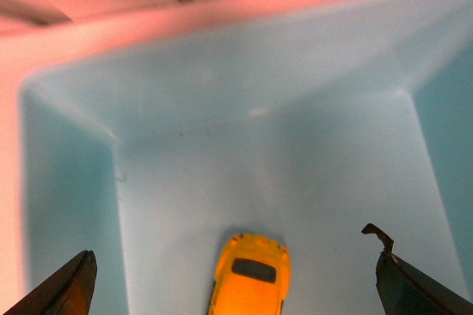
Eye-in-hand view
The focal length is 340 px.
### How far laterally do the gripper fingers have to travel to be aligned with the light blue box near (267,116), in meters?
right by 0.042 m

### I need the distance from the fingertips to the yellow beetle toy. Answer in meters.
roughly 0.109 m

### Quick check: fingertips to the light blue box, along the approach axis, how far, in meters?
roughly 0.162 m

